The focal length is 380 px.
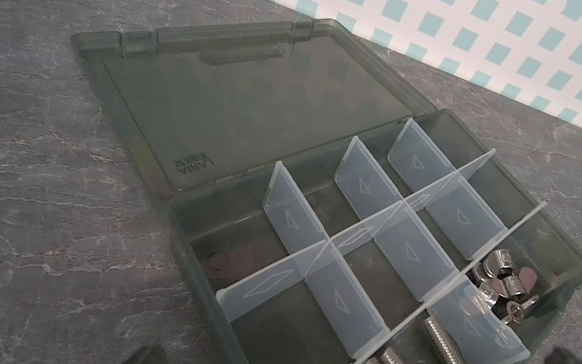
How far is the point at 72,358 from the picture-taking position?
0.23 metres

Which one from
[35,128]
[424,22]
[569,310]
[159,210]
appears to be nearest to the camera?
[159,210]

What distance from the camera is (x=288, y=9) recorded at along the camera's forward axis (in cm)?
50.0

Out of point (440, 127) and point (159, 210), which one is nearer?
point (159, 210)

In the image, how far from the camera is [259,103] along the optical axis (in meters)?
0.38

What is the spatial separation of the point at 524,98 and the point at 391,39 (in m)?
0.26

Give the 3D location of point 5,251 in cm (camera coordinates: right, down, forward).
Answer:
(-16.3, 3.6, 25.3)

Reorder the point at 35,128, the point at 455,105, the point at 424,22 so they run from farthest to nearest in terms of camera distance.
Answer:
the point at 424,22
the point at 455,105
the point at 35,128

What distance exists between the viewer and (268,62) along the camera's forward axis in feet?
1.38

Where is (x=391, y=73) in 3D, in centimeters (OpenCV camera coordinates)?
(12.3, -12.4, 43.4)

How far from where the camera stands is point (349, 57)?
0.47m

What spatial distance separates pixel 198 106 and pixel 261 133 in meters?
0.06

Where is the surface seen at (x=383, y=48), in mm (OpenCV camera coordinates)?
(136, -181, 517)

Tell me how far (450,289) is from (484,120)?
1.025 feet

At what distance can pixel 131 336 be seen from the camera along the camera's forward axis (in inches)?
9.46

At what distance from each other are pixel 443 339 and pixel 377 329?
75 millimetres

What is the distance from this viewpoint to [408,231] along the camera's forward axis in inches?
10.92

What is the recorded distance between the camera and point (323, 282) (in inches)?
10.13

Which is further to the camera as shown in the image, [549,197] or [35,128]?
[549,197]

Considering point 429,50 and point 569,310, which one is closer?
point 569,310

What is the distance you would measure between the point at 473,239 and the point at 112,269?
27.5 cm

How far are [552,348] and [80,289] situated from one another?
357 millimetres

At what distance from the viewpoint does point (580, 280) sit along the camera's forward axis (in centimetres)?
28.4
